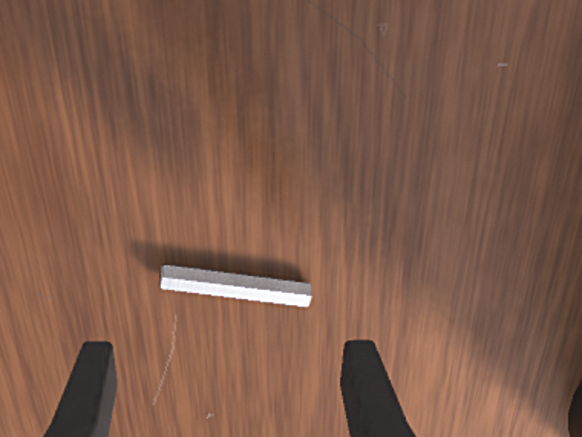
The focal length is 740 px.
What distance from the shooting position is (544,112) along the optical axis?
143 mm

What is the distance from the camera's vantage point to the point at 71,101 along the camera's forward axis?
0.428ft

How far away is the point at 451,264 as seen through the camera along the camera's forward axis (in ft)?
0.522

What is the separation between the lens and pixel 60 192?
0.457ft

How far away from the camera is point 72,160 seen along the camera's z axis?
13.6 centimetres

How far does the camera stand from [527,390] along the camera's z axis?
182 mm

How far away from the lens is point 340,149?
0.142 meters

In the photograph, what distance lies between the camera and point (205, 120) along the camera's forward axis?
0.444 ft
